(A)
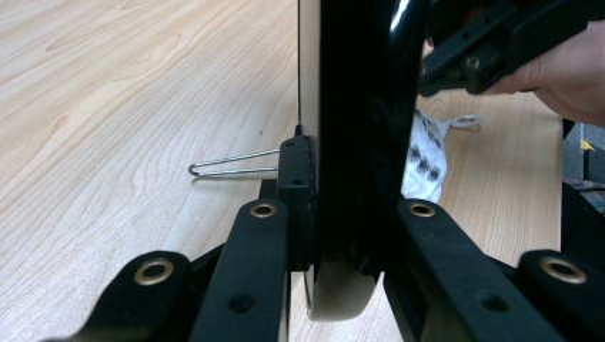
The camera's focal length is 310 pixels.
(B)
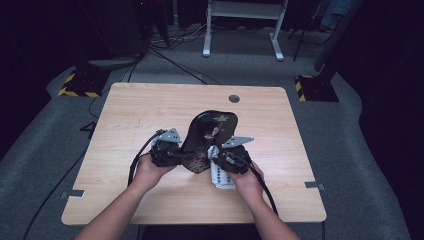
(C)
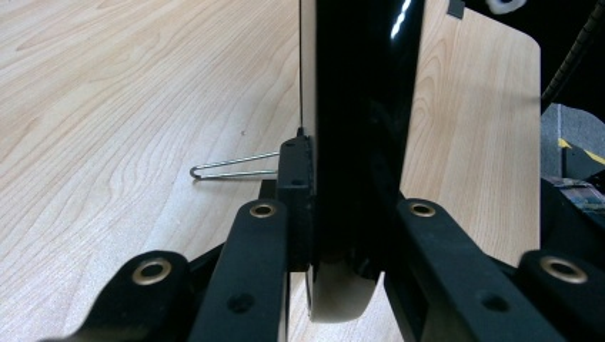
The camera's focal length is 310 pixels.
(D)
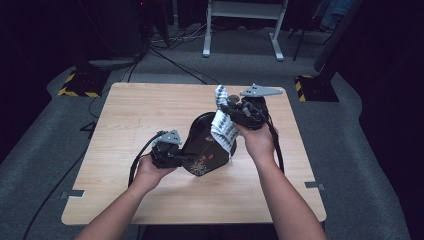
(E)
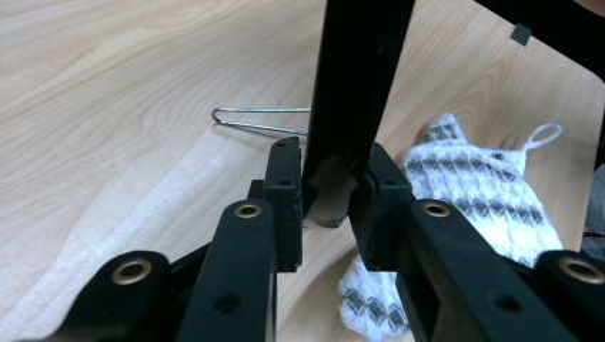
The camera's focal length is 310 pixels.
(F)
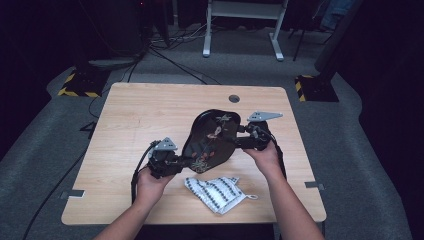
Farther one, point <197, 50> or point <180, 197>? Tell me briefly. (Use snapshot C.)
The farther one is point <197, 50>.
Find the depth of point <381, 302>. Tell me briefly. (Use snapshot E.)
About 0.136 metres.
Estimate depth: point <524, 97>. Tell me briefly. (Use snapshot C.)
0.326 metres.
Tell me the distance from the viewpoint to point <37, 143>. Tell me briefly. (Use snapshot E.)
Depth: 0.172 metres.
